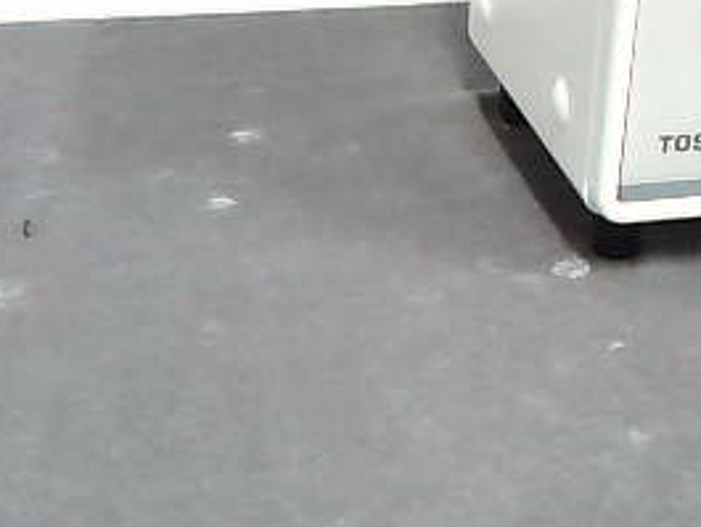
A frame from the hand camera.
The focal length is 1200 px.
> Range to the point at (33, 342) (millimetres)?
421 millimetres
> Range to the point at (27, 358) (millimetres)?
413 millimetres
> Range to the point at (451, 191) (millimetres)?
525 millimetres
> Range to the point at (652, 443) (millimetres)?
358 millimetres
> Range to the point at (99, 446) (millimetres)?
366 millimetres
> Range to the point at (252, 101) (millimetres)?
624 millimetres
